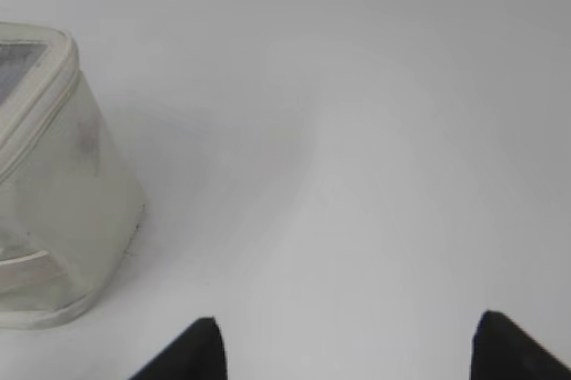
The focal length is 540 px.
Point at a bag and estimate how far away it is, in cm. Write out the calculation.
Location: (54, 189)
Edges: (72, 39), (72, 319)
Apparent span = 319 - 39 = 280 px
True span: about 17.7 cm
Distance from the camera = focal length * true span / apparent span = 540 * 17.7 / 280 = 34.1 cm
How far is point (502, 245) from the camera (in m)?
0.412
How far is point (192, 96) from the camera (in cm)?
50.7
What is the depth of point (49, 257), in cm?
32.2
